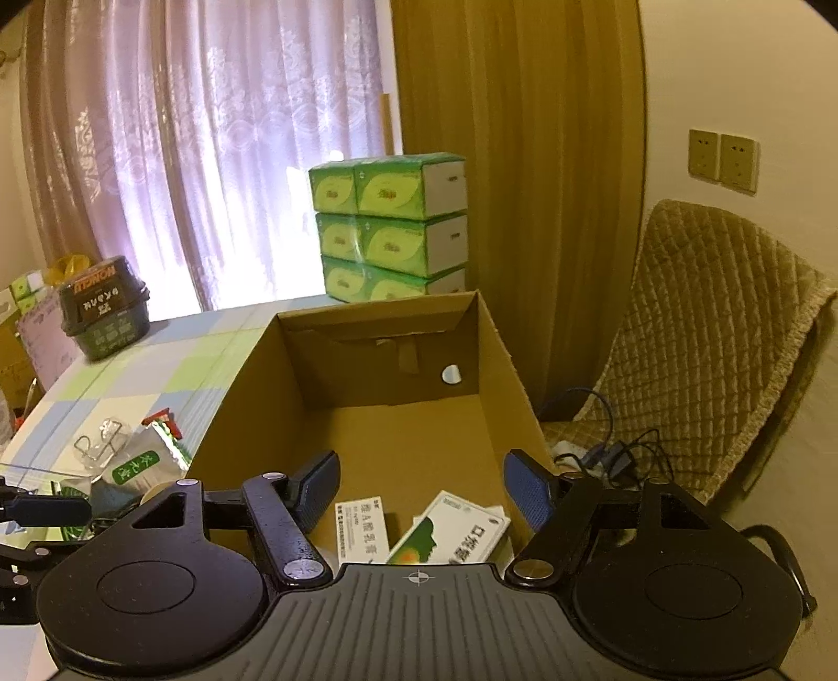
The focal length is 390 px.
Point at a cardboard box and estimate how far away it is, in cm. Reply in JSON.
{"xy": [411, 246], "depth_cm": 51.5}
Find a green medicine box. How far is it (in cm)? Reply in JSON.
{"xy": [423, 185], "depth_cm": 45.7}
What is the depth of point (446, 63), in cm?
52.3
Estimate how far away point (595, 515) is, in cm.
7.3
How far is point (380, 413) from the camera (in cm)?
43.3
